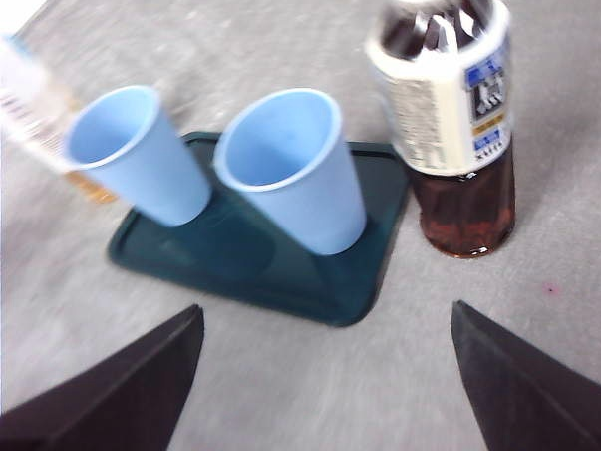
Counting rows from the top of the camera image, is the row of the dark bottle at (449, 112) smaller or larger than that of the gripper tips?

smaller

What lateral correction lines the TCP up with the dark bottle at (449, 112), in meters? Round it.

right by 0.06 m

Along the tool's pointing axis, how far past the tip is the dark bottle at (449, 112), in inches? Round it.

about 4 in

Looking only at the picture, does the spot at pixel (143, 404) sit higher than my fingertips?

no

